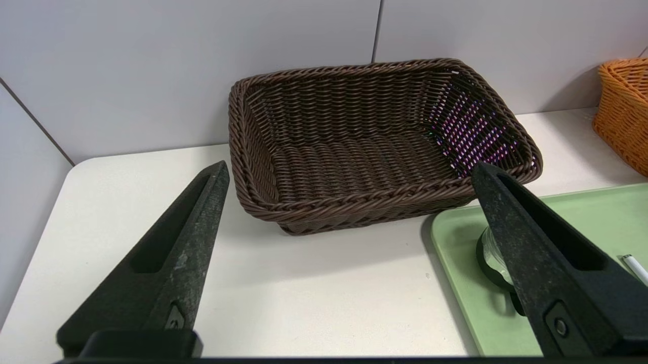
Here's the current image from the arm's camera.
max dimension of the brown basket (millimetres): 299
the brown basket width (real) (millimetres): 191
